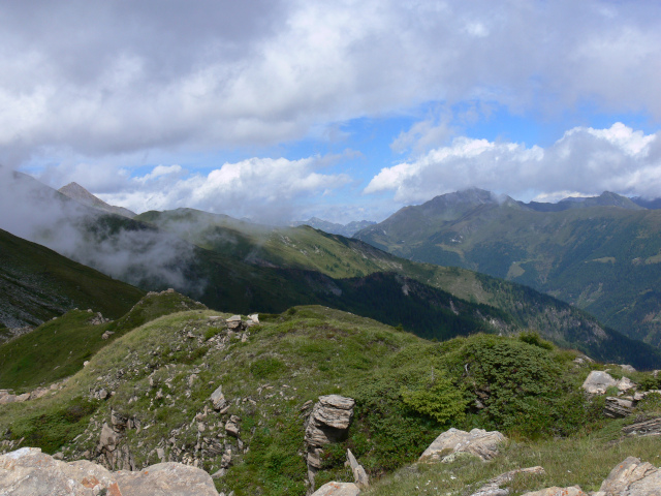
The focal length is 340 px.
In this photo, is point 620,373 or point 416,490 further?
point 620,373

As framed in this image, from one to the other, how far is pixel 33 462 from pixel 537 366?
2106 centimetres

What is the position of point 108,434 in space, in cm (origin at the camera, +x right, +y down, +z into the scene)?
(-1467, 1235, 2220)

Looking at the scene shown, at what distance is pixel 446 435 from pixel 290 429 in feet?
27.1

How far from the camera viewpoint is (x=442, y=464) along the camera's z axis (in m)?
12.4

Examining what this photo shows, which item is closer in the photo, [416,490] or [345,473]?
[416,490]

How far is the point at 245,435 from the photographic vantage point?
18797 millimetres

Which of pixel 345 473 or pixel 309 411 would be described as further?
pixel 309 411

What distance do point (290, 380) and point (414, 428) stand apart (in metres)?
8.89

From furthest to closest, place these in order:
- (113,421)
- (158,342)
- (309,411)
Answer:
(158,342), (113,421), (309,411)

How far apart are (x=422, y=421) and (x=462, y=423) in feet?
6.10

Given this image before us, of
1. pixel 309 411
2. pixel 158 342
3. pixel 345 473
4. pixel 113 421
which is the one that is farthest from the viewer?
pixel 158 342

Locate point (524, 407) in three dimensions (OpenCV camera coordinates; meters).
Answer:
(9.14, 7.53, 15.82)

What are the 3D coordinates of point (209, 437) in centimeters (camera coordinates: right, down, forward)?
(-712, 1112, 1967)

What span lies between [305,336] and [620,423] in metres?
20.2

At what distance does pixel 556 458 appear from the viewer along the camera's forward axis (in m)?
10.6

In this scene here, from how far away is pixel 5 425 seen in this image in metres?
24.0

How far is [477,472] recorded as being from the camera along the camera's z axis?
10.4 meters

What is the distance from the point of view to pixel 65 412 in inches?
971

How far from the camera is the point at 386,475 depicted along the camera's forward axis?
1435 centimetres

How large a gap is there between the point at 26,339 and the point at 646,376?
3710 inches

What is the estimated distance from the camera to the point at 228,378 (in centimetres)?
2359

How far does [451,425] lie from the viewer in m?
16.4
